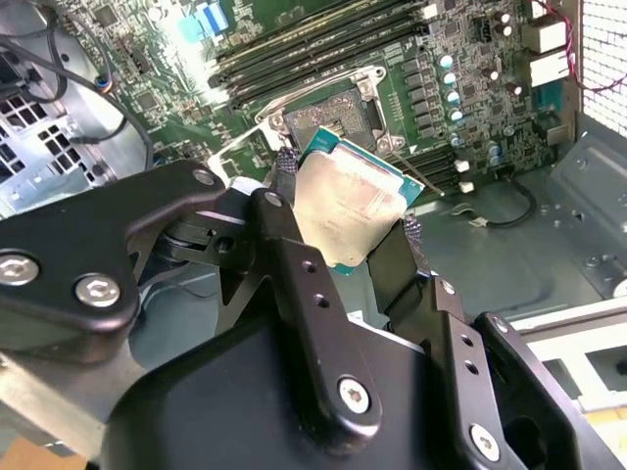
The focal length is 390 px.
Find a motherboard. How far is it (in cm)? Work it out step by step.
Location: (421, 82)
Opposite edges: (116, 96), (560, 96)
Apparent size = 560 − 116 = 444 px
Physical size ≈ 32.4 cm
Distance from the camera = focal length × physical size / apparent size = 390 × 32.4 / 444 = 28.5 cm
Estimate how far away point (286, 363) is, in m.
0.07
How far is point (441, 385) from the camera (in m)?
0.08
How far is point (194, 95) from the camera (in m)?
0.29
